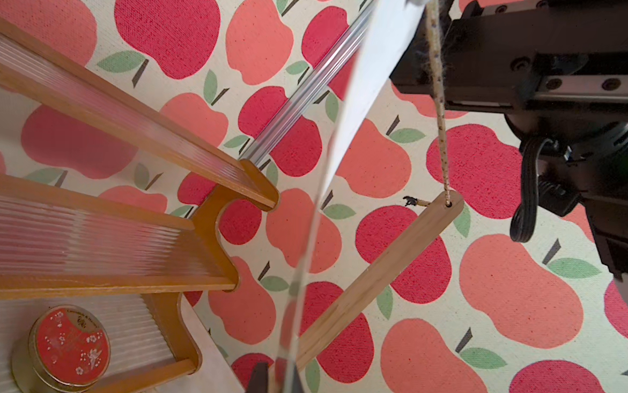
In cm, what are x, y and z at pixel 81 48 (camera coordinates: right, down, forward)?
(-29.1, -17.4, 40.6)

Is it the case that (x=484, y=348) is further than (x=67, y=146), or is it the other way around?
(x=484, y=348)

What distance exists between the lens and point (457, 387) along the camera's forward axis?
67.6cm

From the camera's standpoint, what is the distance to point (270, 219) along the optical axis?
32.12 inches

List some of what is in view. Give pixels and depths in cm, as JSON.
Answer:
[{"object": "shelf", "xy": [10, 286], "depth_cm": 25.2}]

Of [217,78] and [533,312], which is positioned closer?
[217,78]

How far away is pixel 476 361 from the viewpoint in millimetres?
676

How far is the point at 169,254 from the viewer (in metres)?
0.49

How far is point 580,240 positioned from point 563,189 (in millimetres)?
514

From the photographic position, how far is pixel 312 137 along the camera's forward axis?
0.82 meters

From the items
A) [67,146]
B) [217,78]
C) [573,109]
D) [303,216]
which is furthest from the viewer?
[303,216]

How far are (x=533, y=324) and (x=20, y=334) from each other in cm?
75.6

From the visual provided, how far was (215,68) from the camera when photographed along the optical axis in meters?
0.60

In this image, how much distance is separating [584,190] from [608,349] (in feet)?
1.79

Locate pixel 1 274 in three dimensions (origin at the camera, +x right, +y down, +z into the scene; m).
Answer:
(-0.244, 0.057, 0.255)

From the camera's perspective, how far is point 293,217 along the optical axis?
803mm

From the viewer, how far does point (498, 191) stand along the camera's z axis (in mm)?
707

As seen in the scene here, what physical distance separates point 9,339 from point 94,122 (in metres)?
0.31
